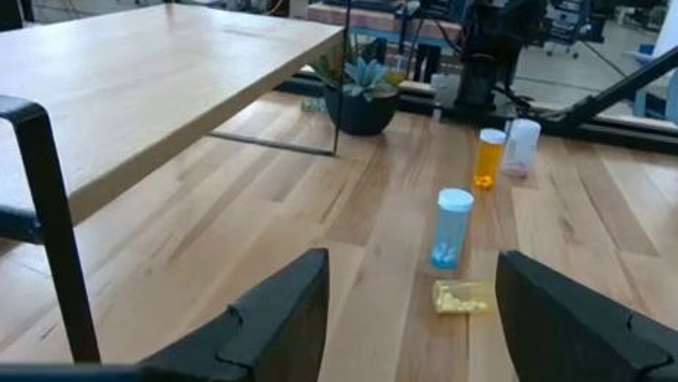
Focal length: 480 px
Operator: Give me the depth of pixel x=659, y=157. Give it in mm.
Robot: 655
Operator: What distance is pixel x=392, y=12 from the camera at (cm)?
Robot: 178.0
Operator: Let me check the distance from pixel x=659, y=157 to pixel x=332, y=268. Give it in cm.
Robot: 55.9
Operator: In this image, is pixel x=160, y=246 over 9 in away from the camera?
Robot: yes
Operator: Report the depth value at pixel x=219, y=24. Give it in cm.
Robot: 45.5
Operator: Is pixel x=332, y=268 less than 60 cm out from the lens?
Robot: yes
